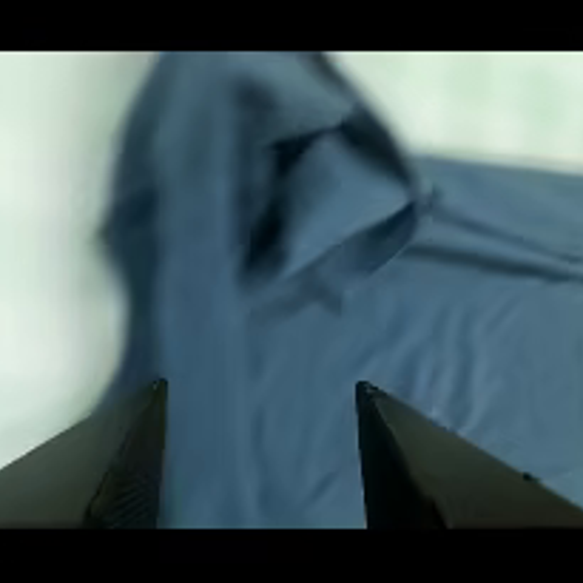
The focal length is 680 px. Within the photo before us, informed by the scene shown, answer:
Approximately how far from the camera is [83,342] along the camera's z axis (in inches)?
12.05

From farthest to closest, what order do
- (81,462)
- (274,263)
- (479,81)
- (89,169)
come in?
(479,81) → (274,263) → (89,169) → (81,462)

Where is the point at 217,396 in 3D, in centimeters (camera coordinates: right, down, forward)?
(-3.7, 5.2, 33.9)

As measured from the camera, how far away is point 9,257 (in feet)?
0.923

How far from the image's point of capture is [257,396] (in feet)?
1.164

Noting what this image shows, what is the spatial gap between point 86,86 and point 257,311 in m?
0.133

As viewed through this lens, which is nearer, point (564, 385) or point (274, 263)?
point (274, 263)

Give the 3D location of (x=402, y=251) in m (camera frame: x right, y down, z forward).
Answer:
(0.066, -0.024, 0.408)

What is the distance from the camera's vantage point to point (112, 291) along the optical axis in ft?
1.021

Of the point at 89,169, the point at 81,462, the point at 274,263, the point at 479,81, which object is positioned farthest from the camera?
the point at 479,81

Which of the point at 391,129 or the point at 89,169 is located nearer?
the point at 89,169

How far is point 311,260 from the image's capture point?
14.28 inches

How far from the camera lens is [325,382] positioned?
1.254 feet

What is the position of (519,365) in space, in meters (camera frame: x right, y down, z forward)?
(0.161, 0.053, 0.488)

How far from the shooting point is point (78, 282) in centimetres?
30.1

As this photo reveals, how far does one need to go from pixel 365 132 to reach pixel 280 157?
0.059 m

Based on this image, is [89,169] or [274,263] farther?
[274,263]

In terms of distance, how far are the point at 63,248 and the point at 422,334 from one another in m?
0.228

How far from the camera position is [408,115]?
40.3 cm

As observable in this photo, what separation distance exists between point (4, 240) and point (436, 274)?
25.7 centimetres

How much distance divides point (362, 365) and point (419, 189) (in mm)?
111

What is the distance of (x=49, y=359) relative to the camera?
0.296 metres

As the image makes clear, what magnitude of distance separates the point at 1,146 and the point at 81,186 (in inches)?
1.41
